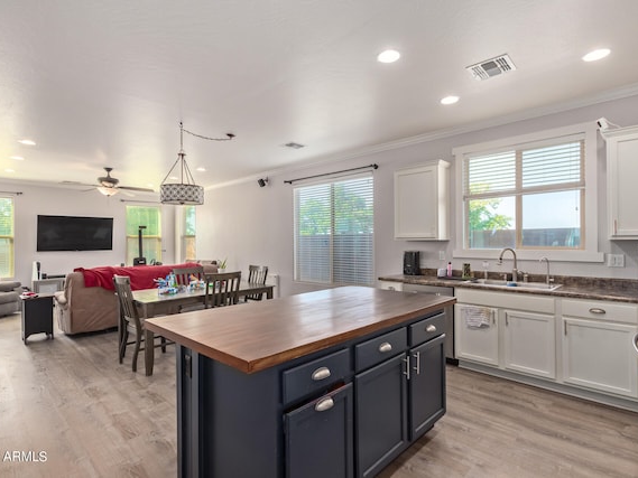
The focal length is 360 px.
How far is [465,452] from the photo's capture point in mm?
2236

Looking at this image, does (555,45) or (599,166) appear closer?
(555,45)

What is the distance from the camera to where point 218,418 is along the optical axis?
5.26 ft

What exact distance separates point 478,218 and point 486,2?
255 centimetres

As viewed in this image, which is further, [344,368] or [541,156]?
[541,156]

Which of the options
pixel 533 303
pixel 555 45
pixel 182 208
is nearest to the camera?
pixel 555 45

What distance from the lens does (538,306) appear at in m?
3.07

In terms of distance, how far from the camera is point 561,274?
341 centimetres

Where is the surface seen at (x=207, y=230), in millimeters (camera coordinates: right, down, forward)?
(-2577, -210, 8416)

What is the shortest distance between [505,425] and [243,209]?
19.3ft

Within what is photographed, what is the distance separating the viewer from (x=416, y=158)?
4.53m

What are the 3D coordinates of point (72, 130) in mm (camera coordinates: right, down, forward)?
(-2791, -1233, 4135)

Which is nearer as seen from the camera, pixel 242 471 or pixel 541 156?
pixel 242 471

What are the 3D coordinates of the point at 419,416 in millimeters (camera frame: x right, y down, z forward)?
(627, 1105, 2210)

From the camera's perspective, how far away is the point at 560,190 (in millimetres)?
3461

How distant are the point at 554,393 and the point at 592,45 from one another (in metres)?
2.72

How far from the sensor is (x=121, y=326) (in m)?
4.06

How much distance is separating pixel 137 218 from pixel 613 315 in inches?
376

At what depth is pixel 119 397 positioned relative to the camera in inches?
121

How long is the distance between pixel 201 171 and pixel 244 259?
6.19 ft

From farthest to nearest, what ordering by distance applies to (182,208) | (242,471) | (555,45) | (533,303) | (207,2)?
(182,208)
(533,303)
(555,45)
(207,2)
(242,471)

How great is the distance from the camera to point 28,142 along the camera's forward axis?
467 centimetres

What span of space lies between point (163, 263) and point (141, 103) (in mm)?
6865
